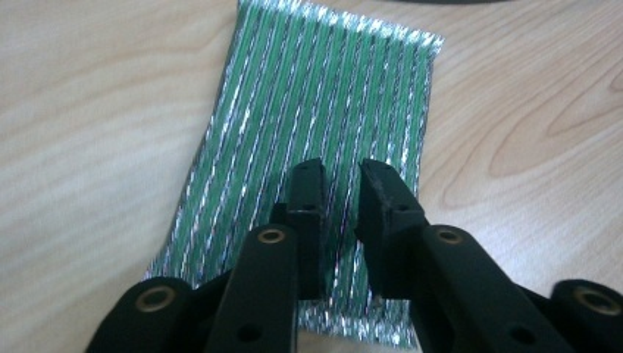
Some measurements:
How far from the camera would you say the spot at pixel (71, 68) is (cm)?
approx. 13.6 centimeters

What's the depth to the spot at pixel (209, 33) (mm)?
approx. 148 millimeters

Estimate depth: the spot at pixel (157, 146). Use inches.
approx. 5.1 inches

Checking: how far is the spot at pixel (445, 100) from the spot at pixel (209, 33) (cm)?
approx. 11.5 centimeters

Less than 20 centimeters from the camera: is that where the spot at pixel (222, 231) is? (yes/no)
yes

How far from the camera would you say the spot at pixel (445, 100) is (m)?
approx. 0.150 meters

